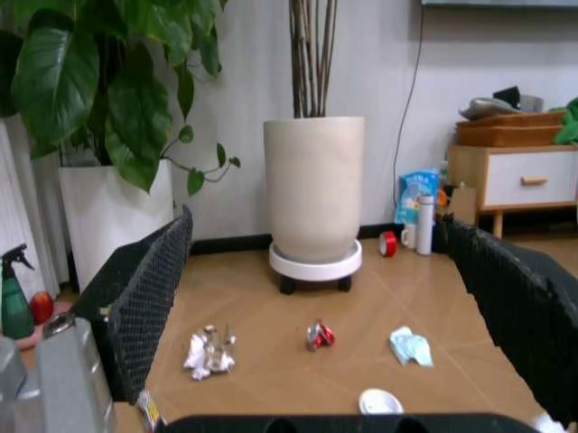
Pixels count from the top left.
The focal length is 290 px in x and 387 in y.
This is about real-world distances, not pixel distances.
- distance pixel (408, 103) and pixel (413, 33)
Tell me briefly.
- About 0.27 m.
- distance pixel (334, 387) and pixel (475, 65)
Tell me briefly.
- About 1.60 m.
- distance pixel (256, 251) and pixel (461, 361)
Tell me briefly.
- About 1.02 m.
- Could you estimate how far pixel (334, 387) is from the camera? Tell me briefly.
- Maybe 0.74 m.
